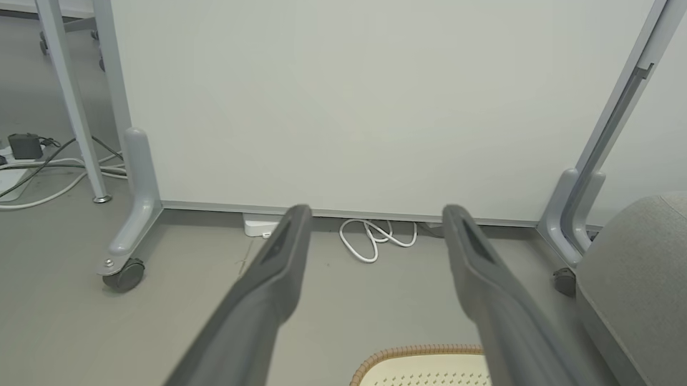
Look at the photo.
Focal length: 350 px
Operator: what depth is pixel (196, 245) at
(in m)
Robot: ~0.817 meters
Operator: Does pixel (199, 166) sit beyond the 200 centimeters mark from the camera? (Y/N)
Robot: N
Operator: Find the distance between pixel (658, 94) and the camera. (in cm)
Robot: ~67.7 centimeters
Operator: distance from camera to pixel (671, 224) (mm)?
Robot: ~467 millimeters
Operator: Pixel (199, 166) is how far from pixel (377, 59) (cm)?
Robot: ~42.7 centimeters
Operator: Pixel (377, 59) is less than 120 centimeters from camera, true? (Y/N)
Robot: Y
